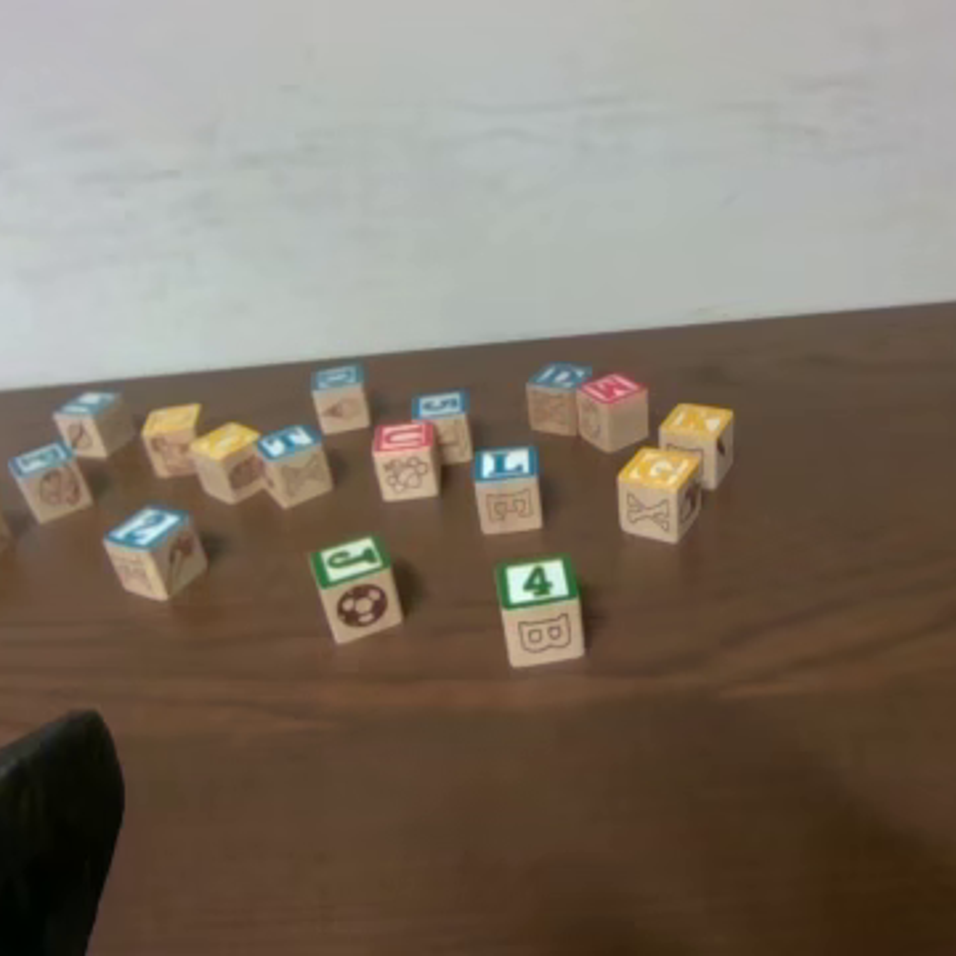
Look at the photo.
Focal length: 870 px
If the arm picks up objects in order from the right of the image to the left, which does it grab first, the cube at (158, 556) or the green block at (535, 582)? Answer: The green block
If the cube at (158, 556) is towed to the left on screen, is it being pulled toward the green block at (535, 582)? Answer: No
